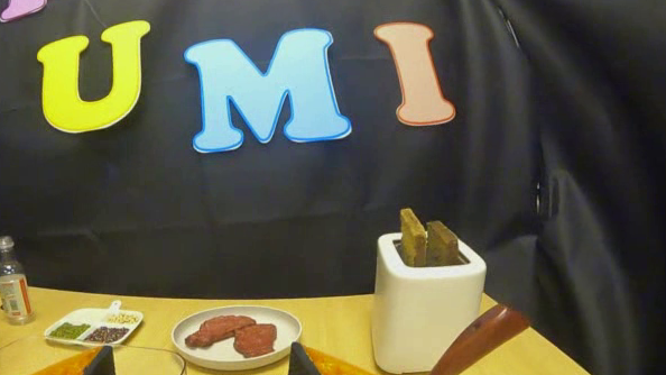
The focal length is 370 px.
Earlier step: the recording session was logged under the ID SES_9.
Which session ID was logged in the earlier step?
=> The session ID logged was SES_9.
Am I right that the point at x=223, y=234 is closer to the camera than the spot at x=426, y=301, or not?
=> No
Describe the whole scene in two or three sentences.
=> A light yellowish table stands in front of a black backdrop decorated with large colourful letters. On the table are a white toaster with two slices of bread, a plate with two pieces of what looks like meat, a small divided dish of seasonings, and a bottle at the left edge. A brown handle also pokes into view in front of the toaster.
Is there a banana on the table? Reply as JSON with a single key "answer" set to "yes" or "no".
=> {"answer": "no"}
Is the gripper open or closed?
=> The gripper looks open, with its two fingers apart at the bottom edge of the view.
